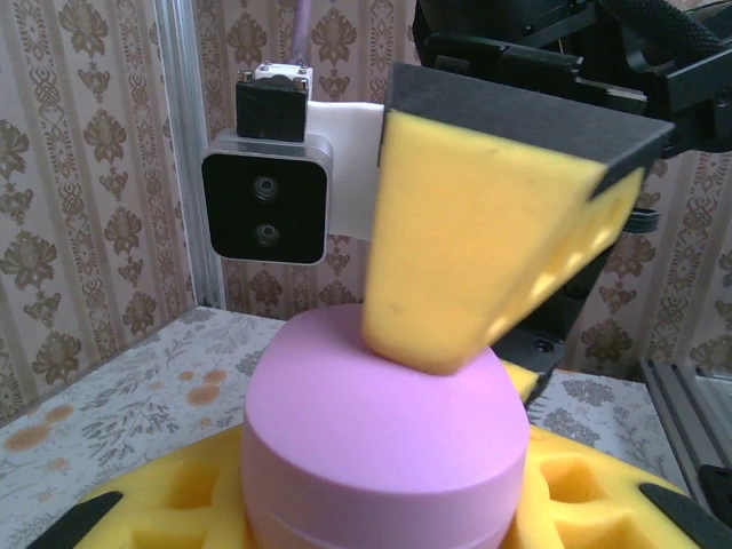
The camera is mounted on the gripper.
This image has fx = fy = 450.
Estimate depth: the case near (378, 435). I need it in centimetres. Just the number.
5.2
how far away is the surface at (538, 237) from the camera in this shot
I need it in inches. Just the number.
2.5
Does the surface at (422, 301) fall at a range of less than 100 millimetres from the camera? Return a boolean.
true
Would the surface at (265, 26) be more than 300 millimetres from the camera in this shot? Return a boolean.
true
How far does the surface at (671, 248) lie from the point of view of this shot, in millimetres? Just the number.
575
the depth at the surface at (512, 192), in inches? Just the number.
2.5
